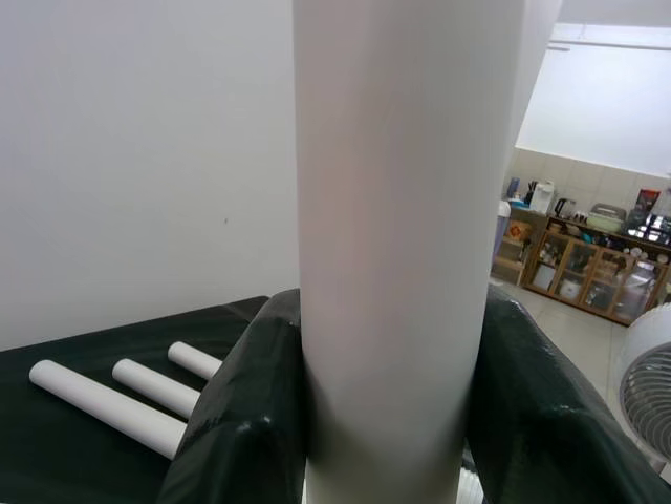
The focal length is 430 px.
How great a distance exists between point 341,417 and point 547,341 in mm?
35

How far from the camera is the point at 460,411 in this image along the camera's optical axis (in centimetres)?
6.9

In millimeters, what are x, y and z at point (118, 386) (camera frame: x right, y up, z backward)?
(-236, -136, -443)

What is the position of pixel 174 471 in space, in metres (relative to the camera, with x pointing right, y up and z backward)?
(-0.022, -0.028, -0.055)

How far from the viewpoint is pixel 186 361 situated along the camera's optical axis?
490mm

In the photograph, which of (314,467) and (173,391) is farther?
(173,391)

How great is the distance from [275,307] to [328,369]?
1.8cm

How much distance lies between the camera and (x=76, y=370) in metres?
0.454

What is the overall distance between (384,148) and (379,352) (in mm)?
28

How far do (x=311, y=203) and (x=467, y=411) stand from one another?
1.68 inches

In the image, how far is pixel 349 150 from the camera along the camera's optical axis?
0.056m

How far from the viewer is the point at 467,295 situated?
6.1 cm

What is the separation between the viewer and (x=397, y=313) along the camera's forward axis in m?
0.058

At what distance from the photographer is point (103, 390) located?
40.3 cm

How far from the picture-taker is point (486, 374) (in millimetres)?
67

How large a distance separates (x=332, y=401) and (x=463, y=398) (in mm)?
21

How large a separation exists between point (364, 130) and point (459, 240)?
0.064 ft

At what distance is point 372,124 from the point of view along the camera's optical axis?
2.13 inches

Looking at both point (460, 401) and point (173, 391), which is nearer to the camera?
point (460, 401)

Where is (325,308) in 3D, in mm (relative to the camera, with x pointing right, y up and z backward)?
(-3, -7, -62)

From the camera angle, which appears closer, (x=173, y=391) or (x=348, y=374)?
(x=348, y=374)
